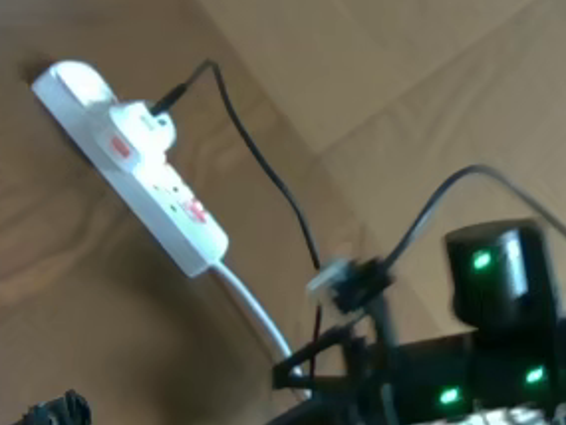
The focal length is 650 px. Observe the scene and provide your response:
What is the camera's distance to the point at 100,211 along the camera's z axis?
542 millimetres

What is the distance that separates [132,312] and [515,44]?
2.027 feet

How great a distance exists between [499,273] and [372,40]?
572 millimetres

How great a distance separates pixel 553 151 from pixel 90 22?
1.984 ft

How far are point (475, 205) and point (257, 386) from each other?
19.48 inches

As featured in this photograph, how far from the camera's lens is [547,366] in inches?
15.67

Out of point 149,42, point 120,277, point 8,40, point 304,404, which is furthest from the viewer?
point 149,42

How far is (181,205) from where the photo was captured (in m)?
0.589

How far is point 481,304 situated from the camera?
1.340 feet

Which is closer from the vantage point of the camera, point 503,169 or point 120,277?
point 120,277

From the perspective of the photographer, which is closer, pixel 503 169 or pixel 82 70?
pixel 82 70

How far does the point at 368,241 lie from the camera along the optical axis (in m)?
0.968

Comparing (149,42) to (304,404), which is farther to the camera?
(149,42)

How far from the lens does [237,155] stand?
793 mm

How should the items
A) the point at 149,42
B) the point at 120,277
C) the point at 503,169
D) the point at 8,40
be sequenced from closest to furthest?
the point at 120,277, the point at 8,40, the point at 149,42, the point at 503,169

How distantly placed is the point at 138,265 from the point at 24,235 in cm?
9.7

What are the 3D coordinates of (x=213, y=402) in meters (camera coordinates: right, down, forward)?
(-0.052, 0.148, 0.516)

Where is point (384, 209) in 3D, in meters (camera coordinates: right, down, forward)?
(0.157, -0.004, 0.976)

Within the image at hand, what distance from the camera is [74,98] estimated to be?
554 millimetres

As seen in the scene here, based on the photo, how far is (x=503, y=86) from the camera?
0.860 m

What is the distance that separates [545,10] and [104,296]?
65.7 cm

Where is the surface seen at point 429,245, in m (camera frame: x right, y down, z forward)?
(0.226, 0.050, 0.966)

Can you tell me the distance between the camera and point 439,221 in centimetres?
95.0
